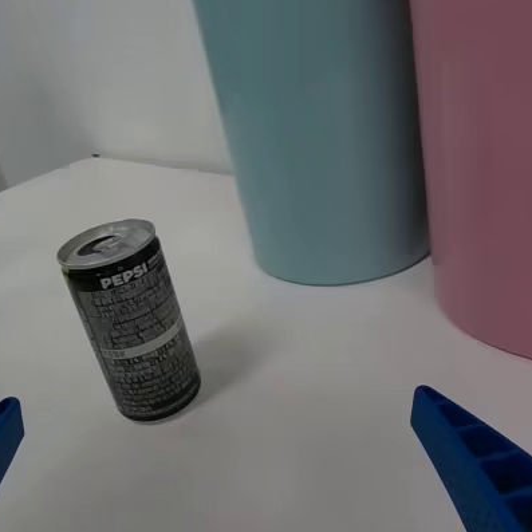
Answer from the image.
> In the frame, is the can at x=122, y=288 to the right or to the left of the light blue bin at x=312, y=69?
left
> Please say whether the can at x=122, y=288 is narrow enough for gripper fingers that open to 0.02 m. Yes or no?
no
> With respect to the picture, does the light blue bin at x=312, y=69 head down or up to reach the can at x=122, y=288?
down
